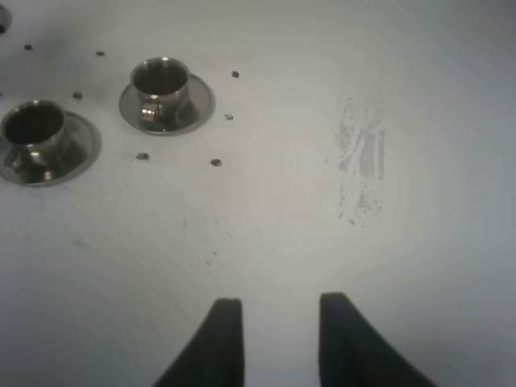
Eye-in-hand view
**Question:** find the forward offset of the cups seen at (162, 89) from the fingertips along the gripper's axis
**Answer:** approximately 38.3 centimetres

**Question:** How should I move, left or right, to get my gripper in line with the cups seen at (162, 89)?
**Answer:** left

